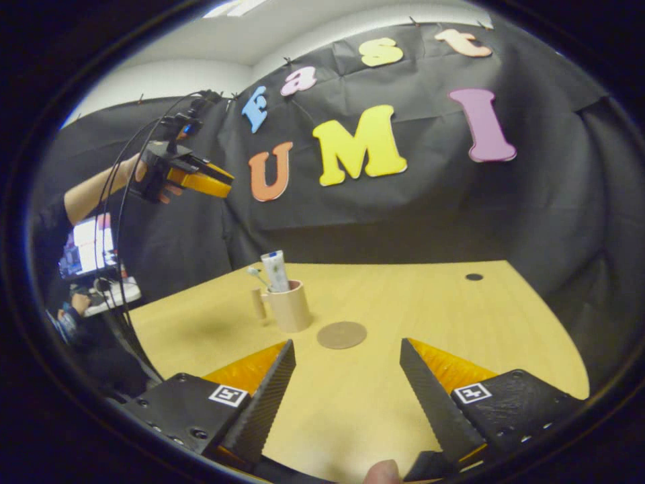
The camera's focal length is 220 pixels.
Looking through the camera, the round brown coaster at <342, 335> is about 0.352 m away.
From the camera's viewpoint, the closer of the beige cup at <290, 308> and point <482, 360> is point <482, 360>.
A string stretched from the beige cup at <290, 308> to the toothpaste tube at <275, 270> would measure 0.088 m.
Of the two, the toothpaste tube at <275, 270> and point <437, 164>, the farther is point <437, 164>.
